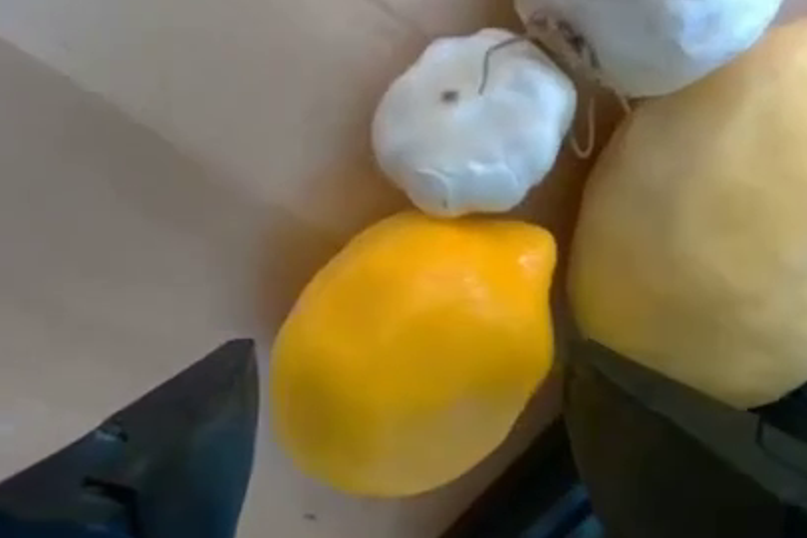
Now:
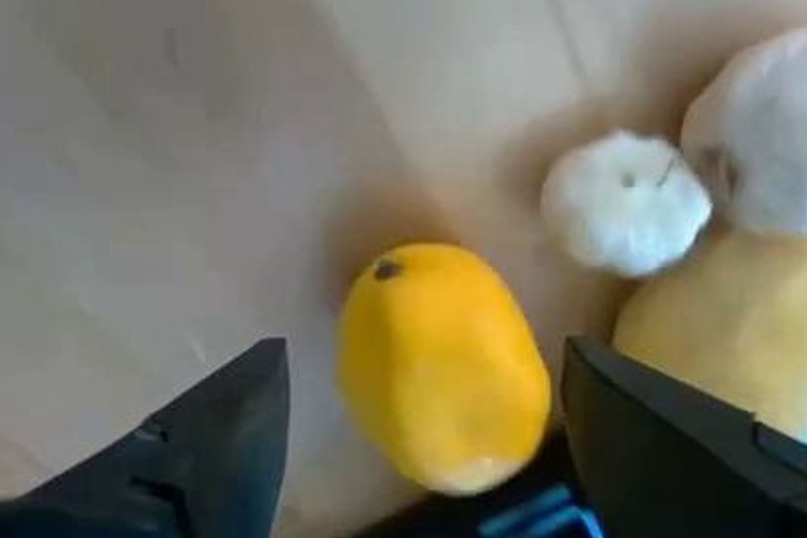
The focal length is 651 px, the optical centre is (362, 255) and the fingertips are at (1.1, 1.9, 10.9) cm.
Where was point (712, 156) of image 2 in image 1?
[545, 25]
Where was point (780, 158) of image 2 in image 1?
out of view
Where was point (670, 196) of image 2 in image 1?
[505, 96]
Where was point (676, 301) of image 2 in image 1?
[593, 213]
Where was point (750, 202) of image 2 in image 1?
[615, 62]
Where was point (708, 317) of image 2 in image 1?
[637, 218]
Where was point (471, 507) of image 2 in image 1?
[503, 517]
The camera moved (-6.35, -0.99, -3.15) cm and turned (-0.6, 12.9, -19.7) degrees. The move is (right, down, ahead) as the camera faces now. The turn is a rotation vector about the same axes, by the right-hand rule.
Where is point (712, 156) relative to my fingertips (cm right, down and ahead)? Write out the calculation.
Same point in image 1: (545, 25)
Lens distortion: small
With the camera's turn undone = (545, 25) rotated by (0.6, -12.9, 19.7) degrees = (461, 76)
Shift in x = 461 − 712 = -251 px
Pixels from centre = 461 − 362 = 99 px
Depth = (focal length × move right − pixels from centre × move ahead) ÷ shift = (651 × (-6.35) − 99 × (-3.15)) ÷ (-251) = (-4133.85 − (-311.85)) ÷ (-251) = -3822 ÷ (-251) = 15.2 cm
Right of the camera = (x − centre x) × depth ÷ focal length = (712 − 362) × 15.2 ÷ 651 = 8.2 cm
Down from the camera = (y − centre y) × depth ÷ focal length = (156 − 255) × 15.2 ÷ 651 = -2.3 cm
From the fingertips = (right, down, depth) − fingertips = (8.2, -2.3, 15.2) − (1.1, 1.9, 10.9) = (7.1, -4.2, 4.3) cm
If I closed now, would that point be between the fingertips? no
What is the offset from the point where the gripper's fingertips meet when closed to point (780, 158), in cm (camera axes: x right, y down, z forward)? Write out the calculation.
Same point in image 1: out of view, so can't triangulate
Estimated depth ≈ 14.0 cm
Right of the camera = (x − centre x) × depth ÷ focal length = (780 − 362) × 14.0 ÷ 651 = 9.0 cm
Down from the camera = (y − centre y) × depth ÷ focal length = (158 − 255) × 14.0 ÷ 651 = -2.1 cm
From the fingertips = (right, down, depth) − fingertips = (9.0, -2.1, 14.0) − (1.1, 1.9, 10.9) = (7.9, -4.0, 3.1) cm
If I closed now, would that point be between the fingertips? no
